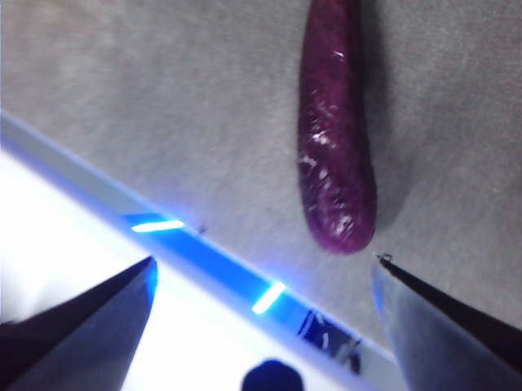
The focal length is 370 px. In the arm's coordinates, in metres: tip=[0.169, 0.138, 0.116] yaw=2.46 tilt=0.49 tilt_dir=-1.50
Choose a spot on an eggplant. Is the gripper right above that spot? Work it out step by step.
Eggplant: at (336, 171)
Going straight down, the gripper lands at: (318, 246)
Offset right in the picture ≈ 0.011 m
Offset up in the picture ≈ 0.039 m
Picture right, in the arm's axes = (cos(yaw), sin(yaw)) = (cos(2.46), sin(2.46)) = (-0.777, 0.630)
Picture up, in the arm's axes = (-sin(yaw), cos(yaw)) = (-0.630, -0.777)
Move = offset right * picture right + offset up * picture up = 0.011 * (-0.777, 0.630) + 0.039 * (-0.630, -0.777) = (-0.033, -0.023) m
Goal = tip + move = (0.169, 0.138) + (-0.033, -0.023) = (0.136, 0.115) m
Length of the move = sqrt((-0.033)^2 + (-0.023)^2) = 0.040 m
Lined up (within 0.02 m)? 0.040 >= 0.02, so no
